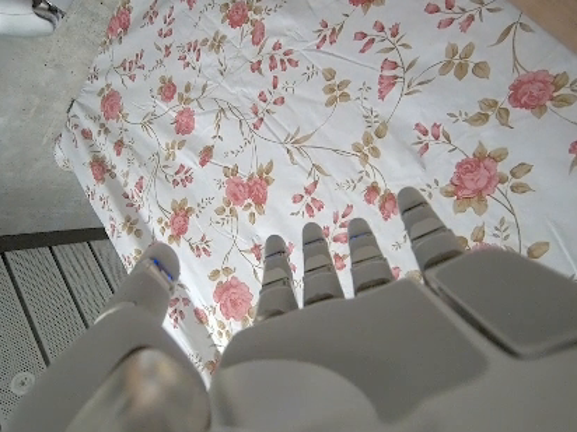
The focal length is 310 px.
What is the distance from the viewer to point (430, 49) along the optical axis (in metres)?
0.505

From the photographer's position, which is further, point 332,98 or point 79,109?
point 79,109

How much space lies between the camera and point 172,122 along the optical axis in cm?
70.3

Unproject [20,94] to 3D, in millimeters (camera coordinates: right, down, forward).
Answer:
(-835, -349, 871)

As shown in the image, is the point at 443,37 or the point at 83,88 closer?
the point at 443,37

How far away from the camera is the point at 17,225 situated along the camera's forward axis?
48.71 inches

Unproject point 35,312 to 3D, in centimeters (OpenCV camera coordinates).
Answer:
(-104.3, 36.7, 115.1)

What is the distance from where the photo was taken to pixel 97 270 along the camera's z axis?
4.905 feet

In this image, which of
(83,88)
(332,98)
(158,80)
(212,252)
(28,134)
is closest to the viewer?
(332,98)

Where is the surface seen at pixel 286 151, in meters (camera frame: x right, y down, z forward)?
(-0.008, -0.111, 0.592)

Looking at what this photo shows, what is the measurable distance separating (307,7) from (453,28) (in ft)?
0.792

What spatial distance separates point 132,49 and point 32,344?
3.540ft

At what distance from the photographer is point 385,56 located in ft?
1.734

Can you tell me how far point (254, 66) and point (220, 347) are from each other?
53.9cm

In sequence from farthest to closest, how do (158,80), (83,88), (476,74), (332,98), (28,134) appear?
(28,134)
(83,88)
(158,80)
(332,98)
(476,74)

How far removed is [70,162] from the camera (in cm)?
86.3

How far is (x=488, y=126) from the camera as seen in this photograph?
47.8 centimetres

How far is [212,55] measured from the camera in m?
0.663

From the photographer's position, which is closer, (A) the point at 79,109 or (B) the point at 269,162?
(B) the point at 269,162

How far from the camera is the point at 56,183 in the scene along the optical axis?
4.006ft

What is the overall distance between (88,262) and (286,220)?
1379 mm

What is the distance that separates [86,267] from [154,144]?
1.087 meters

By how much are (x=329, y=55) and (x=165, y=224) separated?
46.8cm
